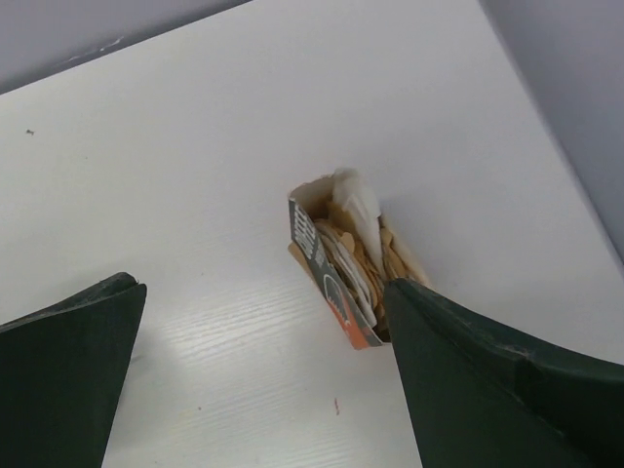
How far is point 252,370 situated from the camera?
42.9cm

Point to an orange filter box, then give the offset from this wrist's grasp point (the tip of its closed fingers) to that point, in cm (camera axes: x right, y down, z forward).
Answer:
(341, 272), offset (4.0, 1.2, 18.0)

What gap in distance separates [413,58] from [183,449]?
498 mm

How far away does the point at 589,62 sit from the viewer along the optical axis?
0.431 metres

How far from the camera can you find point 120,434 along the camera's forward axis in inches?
16.50

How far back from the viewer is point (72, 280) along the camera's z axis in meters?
0.457

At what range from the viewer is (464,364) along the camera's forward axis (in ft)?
0.308

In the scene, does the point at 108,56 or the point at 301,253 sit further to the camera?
the point at 108,56

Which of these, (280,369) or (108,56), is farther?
(108,56)

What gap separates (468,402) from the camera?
92 millimetres

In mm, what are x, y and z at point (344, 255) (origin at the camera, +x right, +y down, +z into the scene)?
(23, 16, 318)

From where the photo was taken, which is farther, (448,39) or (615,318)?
(448,39)

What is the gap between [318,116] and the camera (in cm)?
48.8

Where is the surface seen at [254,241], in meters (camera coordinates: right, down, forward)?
(-0.063, 0.008, 0.458)

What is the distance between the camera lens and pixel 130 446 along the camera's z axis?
0.417 metres

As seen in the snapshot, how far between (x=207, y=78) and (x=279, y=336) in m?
0.321

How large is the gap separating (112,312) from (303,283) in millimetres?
334

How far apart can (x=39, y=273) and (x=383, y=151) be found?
1.381 ft
